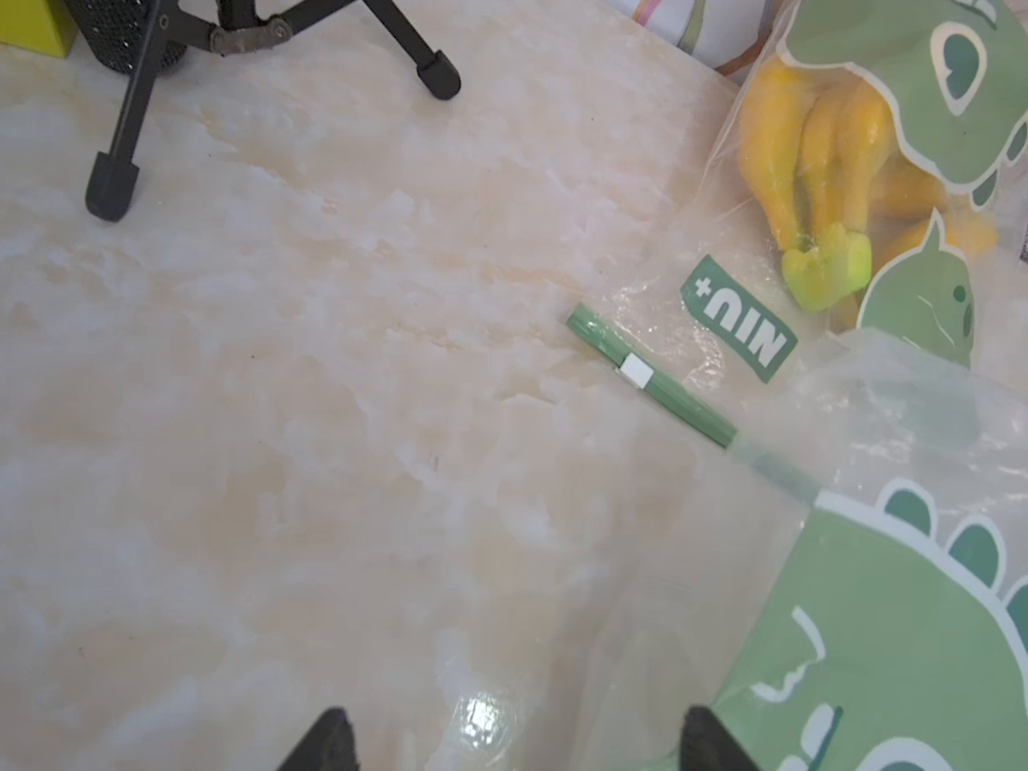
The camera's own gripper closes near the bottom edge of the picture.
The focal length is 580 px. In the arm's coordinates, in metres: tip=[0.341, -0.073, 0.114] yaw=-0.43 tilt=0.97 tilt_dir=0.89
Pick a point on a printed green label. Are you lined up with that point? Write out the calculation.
Printed green label: at (725, 307)
Where the gripper would land if lowered vertically: (407, 734)
Gap right in the picture: about 0.126 m
Gap up in the picture: about 0.164 m
Picture right, in the arm's axes = (cos(yaw), sin(yaw)) = (cos(-0.43), sin(-0.43)) = (0.909, -0.417)
Picture up, in the arm's axes = (-sin(yaw), cos(yaw)) = (0.417, 0.909)
Move = gap right * picture right + gap up * picture up = 0.126 * (0.909, -0.417) + 0.164 * (0.417, 0.909) = (0.183, 0.097) m
Target = tip + move = (0.341, -0.073) + (0.183, 0.097) = (0.524, 0.024) m
Distance to move = sqrt(0.183^2 + 0.097^2) = 0.207 m
Lined up (within 0.02 m)? 0.207 >= 0.02, so no
